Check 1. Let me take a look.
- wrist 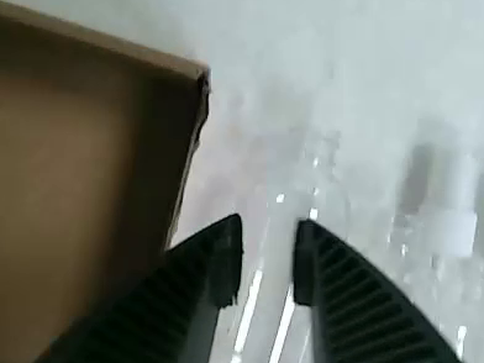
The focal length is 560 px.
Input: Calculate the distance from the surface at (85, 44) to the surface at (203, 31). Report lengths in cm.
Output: 4.5cm
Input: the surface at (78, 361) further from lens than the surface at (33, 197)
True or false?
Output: false
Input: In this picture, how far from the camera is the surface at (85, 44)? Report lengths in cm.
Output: 21.5cm
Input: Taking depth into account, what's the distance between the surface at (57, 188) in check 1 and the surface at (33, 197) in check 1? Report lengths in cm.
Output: 1.0cm
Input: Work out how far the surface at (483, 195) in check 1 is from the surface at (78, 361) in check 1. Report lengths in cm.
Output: 18.5cm
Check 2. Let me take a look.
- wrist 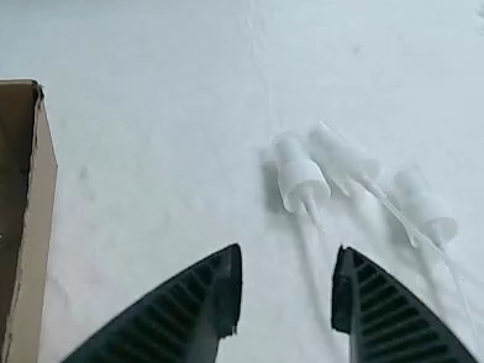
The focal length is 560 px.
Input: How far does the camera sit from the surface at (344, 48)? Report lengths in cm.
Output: 42.9cm
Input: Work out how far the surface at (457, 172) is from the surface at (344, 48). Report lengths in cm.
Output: 14.1cm
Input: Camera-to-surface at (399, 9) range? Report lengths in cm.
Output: 47.6cm
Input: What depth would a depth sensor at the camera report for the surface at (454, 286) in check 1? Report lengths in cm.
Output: 23.1cm
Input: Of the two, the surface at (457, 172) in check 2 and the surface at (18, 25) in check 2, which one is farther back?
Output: the surface at (18, 25) in check 2
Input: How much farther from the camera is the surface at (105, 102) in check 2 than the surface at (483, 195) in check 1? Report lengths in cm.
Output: 14.1cm
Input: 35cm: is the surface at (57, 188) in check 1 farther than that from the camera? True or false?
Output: false
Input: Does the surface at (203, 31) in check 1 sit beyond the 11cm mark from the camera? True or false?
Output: true
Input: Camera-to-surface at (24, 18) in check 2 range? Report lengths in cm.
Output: 43.0cm
